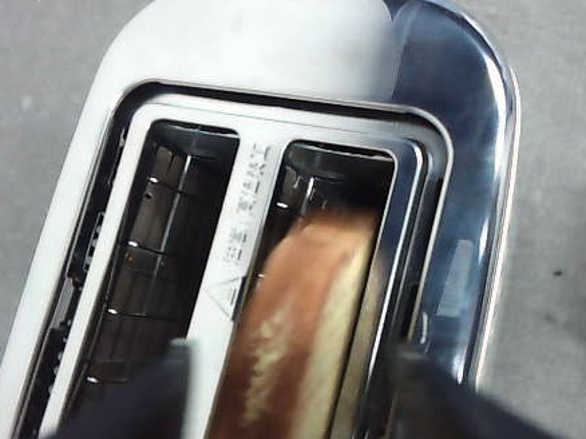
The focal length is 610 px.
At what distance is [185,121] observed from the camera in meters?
0.217

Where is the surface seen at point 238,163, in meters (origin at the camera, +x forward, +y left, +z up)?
(0.204, 0.018, 0.019)

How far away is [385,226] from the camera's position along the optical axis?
0.178m

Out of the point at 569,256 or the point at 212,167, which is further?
the point at 569,256

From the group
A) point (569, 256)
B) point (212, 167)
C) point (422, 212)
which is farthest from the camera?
point (569, 256)

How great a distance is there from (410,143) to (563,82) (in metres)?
0.211

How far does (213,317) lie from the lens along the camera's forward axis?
19.5 centimetres

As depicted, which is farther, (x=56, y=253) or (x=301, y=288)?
(x=56, y=253)

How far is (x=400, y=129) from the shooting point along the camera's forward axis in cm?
18.7

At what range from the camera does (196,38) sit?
0.722 feet

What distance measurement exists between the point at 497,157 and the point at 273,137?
7.1 centimetres

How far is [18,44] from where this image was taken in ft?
1.628

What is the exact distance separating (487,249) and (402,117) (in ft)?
0.158

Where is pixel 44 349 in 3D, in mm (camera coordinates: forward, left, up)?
(213, 87, -46)

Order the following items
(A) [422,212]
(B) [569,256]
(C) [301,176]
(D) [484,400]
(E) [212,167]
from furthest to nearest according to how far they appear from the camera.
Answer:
(B) [569,256] > (E) [212,167] > (C) [301,176] > (A) [422,212] > (D) [484,400]

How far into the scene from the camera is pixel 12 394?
0.696 feet

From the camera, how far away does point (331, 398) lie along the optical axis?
0.174 meters

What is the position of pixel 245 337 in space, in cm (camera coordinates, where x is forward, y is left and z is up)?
(18.8, 1.5, -3.7)

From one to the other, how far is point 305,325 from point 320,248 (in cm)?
2.4

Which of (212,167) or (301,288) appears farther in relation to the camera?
(212,167)

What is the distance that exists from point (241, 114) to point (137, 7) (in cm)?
29.9

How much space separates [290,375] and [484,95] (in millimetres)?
100

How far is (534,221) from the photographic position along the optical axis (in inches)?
13.26
